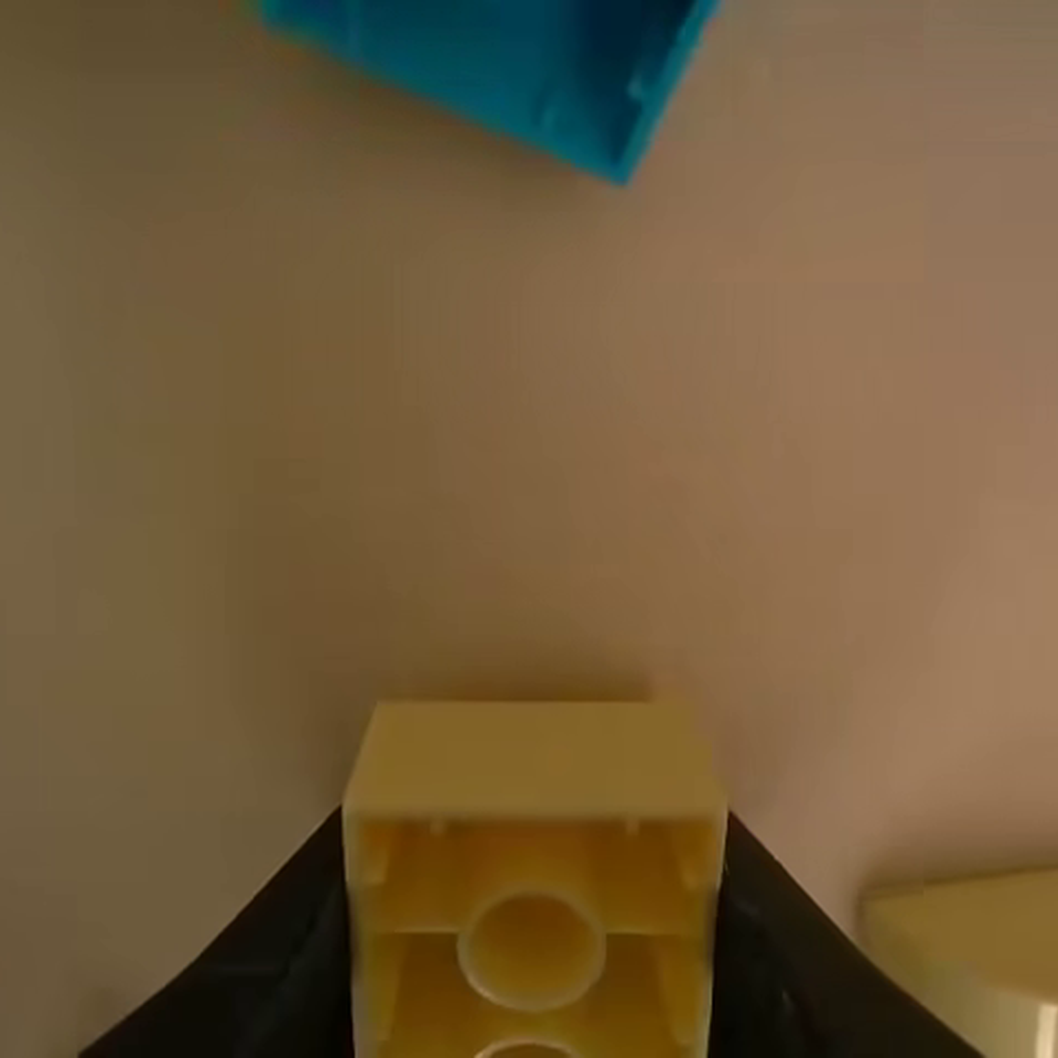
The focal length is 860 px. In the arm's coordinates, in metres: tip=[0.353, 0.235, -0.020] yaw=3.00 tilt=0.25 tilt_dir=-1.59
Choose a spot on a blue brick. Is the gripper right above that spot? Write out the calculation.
Blue brick: at (512, 67)
Going straight down, the gripper lands at: (523, 849)
Error right in the image ≈ 0.000 m
Error up in the image ≈ 0.076 m
Image right, in the arm's axes = (cos(yaw), sin(yaw)) = (cos(3.00), sin(3.00)) = (-0.990, 0.141)
Image up, in the arm's axes = (-sin(yaw), cos(yaw)) = (-0.141, -0.990)
Move = error right × image right + error up × image up = 0.000 × (-0.990, 0.141) + 0.076 × (-0.141, -0.990) = (-0.011, -0.075) m
New position = tip + move = (0.353, 0.235) + (-0.011, -0.075) = (0.342, 0.160) m
Length of the move = √((-0.011)² + (-0.075)²) = 0.076 m
Lined up (within 0.02 m)? 0.076 ≥ 0.02, so no
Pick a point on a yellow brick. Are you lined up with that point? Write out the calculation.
Yellow brick: at (534, 761)
Going straight down, the gripper lands at: (523, 849)
Error right in the image ≈ 0.002 m
Error up in the image ≈ 0.017 m
Image right, in the arm's axes = (cos(yaw), sin(yaw)) = (cos(3.00), sin(3.00)) = (-0.990, 0.141)
Image up, in the arm's axes = (-sin(yaw), cos(yaw)) = (-0.141, -0.990)
Move = error right × image right + error up × image up = 0.002 × (-0.990, 0.141) + 0.017 × (-0.141, -0.990) = (-0.004, -0.017) m
New position = tip + move = (0.353, 0.235) + (-0.004, -0.017) = (0.349, 0.218) m
Length of the move = √((-0.004)² + (-0.017)²) = 0.017 m
Lined up (within 0.02 m)? 0.017 < 0.02, so yes
